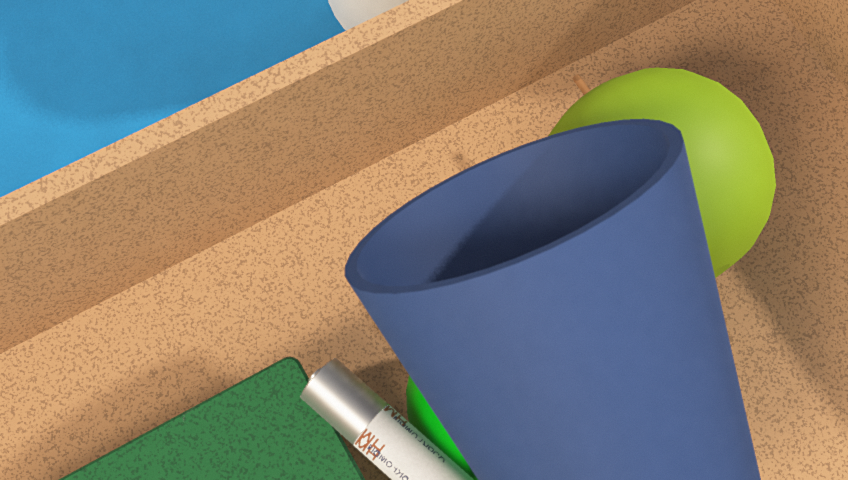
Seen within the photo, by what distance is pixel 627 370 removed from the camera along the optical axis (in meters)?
0.24

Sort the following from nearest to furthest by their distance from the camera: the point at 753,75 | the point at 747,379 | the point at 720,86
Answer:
the point at 720,86, the point at 747,379, the point at 753,75

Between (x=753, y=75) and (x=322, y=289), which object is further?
(x=753, y=75)

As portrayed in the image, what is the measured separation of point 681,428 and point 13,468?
21.1 centimetres

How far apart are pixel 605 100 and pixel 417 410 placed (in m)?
0.10

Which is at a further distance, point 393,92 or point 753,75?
point 753,75

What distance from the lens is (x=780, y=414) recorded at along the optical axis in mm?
369

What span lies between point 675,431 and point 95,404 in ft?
0.64

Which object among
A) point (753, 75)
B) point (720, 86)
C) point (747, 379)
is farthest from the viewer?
point (753, 75)

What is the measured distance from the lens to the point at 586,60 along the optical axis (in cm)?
41.6

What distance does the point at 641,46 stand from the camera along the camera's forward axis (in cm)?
41.8

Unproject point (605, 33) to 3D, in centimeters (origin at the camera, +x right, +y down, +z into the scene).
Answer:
(6.1, -7.0, 41.0)

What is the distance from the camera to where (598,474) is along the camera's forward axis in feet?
0.83

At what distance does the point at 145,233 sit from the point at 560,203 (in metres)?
0.13

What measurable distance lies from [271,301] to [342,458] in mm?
74

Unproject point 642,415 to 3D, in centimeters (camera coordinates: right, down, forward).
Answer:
(4.5, 3.6, 24.8)

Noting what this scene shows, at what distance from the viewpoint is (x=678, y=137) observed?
0.26 meters

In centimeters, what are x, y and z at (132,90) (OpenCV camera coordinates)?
(-10.0, -5.1, 41.6)

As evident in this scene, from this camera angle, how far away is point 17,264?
33.7cm

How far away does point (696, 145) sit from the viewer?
32.7cm

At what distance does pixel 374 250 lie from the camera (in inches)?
11.19

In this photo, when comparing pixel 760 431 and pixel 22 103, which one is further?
pixel 22 103

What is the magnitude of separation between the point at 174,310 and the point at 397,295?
0.520ft
